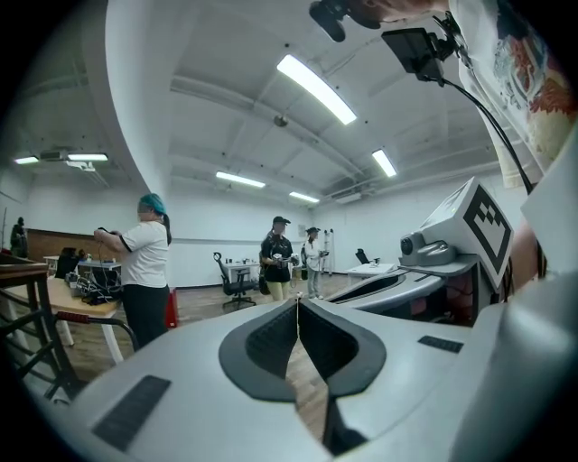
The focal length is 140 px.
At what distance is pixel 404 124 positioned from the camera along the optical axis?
2155 mm

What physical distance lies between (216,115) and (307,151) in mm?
2212

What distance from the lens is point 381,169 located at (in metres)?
3.679

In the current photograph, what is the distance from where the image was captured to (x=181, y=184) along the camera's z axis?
338.4 centimetres

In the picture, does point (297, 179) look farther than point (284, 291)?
Yes

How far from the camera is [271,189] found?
16.213 feet

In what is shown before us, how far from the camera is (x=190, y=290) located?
126.65 inches

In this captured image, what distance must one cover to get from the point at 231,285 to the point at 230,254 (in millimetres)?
2053

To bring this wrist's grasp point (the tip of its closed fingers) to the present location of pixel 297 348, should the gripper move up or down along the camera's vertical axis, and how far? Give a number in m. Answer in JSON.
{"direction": "down", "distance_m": 1.308}

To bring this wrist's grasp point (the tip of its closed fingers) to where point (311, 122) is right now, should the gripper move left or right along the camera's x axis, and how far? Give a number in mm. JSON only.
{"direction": "right", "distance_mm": 328}

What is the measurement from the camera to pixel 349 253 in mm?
5022

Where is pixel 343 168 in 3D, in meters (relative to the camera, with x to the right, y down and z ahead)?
(1.419, -1.831, 3.638)

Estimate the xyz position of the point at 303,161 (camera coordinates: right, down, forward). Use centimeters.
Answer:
(26.2, -196.9, 362.5)

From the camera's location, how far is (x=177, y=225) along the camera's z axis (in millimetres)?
3282

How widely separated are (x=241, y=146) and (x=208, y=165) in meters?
1.041

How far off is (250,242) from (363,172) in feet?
15.043

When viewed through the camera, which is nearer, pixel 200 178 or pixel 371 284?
pixel 371 284

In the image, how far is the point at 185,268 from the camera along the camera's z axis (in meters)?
3.351

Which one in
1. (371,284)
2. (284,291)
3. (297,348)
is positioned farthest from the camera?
(284,291)

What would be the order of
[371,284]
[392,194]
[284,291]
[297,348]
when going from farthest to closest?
1. [392,194]
2. [284,291]
3. [297,348]
4. [371,284]

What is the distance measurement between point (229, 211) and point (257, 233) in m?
1.265

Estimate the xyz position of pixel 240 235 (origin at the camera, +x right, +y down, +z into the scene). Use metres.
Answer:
(-1.860, 0.165, 4.525)

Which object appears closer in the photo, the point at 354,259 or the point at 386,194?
the point at 386,194

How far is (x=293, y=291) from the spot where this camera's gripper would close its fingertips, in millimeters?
3851

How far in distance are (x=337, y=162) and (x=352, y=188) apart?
137.4 cm

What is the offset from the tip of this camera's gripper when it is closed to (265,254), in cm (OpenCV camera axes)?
(-38.4, 23.8, 159.1)

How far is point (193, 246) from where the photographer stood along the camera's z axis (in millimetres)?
3570
